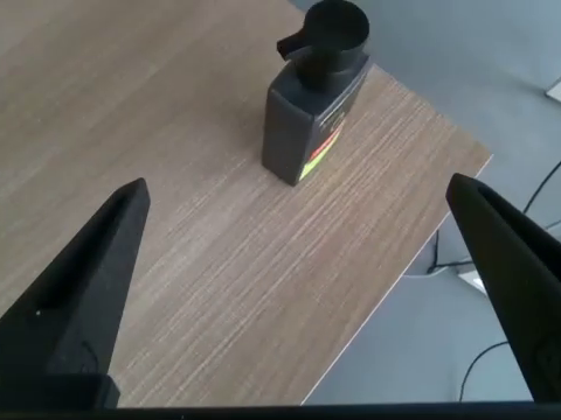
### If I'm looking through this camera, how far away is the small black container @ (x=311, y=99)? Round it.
21 centimetres

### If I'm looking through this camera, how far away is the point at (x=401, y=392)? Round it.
99 centimetres

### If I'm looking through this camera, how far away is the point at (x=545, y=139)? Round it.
130 centimetres

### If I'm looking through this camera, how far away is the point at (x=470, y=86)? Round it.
132 centimetres

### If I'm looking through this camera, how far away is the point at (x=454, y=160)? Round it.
32 centimetres

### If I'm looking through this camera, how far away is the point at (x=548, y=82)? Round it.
137 centimetres

